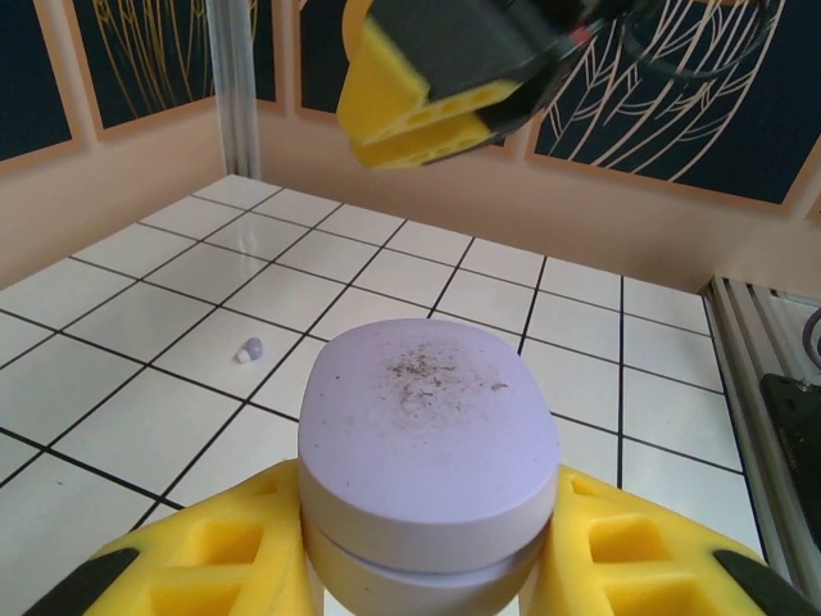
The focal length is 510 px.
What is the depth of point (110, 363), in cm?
43.6
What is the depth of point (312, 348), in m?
0.479
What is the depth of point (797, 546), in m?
0.362
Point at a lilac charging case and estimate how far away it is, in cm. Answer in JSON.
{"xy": [429, 439], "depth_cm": 7.0}
